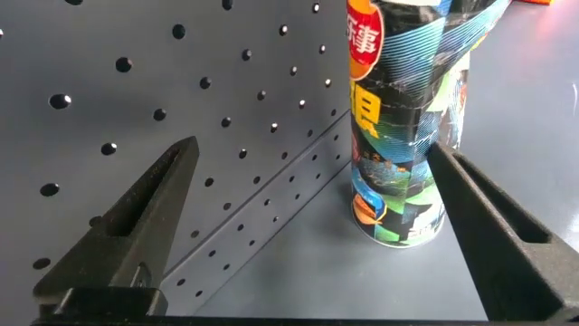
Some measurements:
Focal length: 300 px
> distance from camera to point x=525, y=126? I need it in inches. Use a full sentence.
Along the camera's viewing axis, point x=525, y=126 is 10.4 inches out.
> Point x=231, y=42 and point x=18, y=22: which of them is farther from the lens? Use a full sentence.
Out of point x=231, y=42 and point x=18, y=22, the one further from the camera is point x=231, y=42.
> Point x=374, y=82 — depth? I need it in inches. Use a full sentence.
From where the picture was taken, point x=374, y=82 is about 5.1 inches away.
